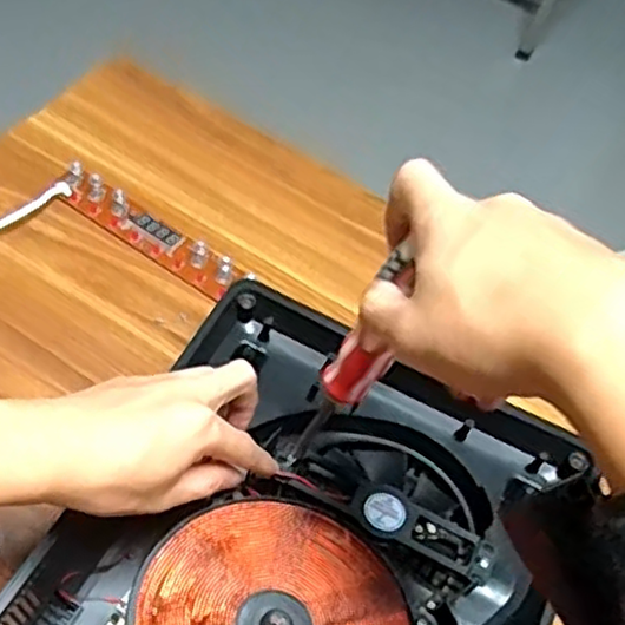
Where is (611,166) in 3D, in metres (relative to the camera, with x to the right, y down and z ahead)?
(0.747, -0.353, 2.235)

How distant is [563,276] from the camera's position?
0.915 ft

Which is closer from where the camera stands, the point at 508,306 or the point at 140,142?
the point at 508,306

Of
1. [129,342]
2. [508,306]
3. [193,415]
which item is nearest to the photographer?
[508,306]

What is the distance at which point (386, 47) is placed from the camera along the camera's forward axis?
2527mm

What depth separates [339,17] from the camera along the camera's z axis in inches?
101.67

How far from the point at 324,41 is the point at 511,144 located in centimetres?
68.2

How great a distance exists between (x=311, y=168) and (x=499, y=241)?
44.2 centimetres

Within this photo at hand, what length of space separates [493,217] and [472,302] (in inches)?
1.67

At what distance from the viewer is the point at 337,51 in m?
2.579

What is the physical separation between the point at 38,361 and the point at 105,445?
213 mm

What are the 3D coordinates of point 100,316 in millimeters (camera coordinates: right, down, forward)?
(-162, 3, 589)

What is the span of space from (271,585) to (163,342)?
0.228 m

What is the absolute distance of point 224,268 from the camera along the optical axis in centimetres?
62.3

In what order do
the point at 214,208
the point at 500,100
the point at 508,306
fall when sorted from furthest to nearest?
1. the point at 500,100
2. the point at 214,208
3. the point at 508,306

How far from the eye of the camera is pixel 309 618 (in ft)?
1.358

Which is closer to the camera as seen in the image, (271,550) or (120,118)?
(271,550)

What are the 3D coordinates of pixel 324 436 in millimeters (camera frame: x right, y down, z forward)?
(8, 83, 522)

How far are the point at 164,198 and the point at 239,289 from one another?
158mm

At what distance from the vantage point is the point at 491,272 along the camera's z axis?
0.954ft

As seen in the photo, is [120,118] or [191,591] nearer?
[191,591]

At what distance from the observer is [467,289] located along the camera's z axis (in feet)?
0.955

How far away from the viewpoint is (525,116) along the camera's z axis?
2.352 m
